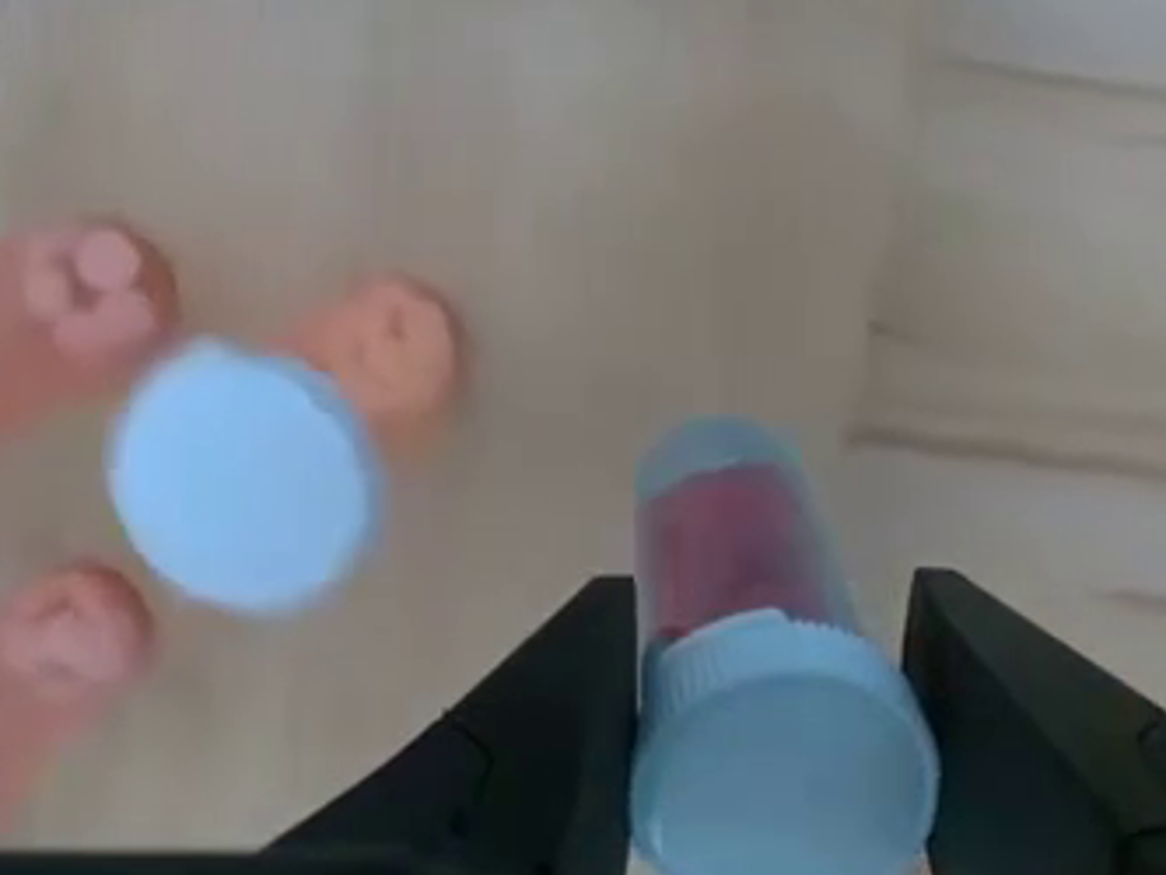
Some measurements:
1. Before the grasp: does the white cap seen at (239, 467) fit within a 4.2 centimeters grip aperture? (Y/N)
Y
